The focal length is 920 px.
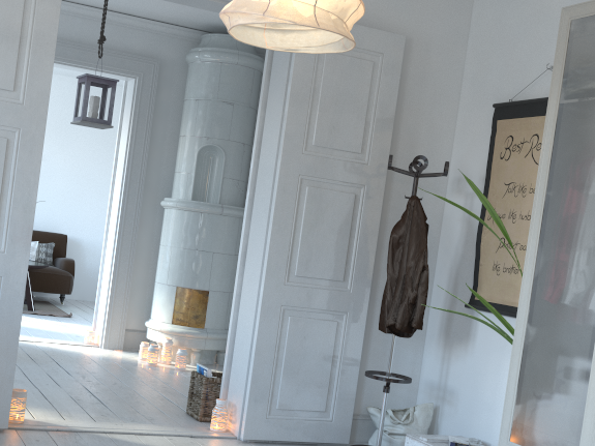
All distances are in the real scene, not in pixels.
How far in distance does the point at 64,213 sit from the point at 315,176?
23.3 ft

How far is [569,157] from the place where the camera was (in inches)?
253

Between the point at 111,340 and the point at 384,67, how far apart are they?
3730mm

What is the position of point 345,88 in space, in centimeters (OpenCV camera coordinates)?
(26, -73, 512)

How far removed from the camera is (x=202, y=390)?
210 inches

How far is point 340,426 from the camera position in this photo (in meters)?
5.20

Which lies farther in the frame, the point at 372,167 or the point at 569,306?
the point at 569,306

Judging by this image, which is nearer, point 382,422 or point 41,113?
point 41,113

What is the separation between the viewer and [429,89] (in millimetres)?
5468

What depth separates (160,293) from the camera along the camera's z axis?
7.55m

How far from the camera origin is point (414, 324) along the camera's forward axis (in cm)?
488

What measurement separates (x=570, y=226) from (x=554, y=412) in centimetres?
120

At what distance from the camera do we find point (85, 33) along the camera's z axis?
298 inches

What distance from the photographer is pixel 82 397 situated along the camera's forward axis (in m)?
5.49

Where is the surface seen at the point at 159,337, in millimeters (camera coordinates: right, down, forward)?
(-1135, 949, 7480)

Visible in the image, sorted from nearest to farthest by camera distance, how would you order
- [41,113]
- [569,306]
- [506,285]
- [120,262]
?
1. [41,113]
2. [506,285]
3. [569,306]
4. [120,262]

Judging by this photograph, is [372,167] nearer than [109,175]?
Yes

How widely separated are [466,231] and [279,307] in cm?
118

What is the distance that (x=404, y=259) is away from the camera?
16.2 feet

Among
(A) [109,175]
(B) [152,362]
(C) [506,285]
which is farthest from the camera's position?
(A) [109,175]

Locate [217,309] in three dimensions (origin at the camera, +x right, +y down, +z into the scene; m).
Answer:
(-0.66, 0.72, 7.52)

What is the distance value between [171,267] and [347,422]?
9.00ft

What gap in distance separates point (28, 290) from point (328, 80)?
225 inches
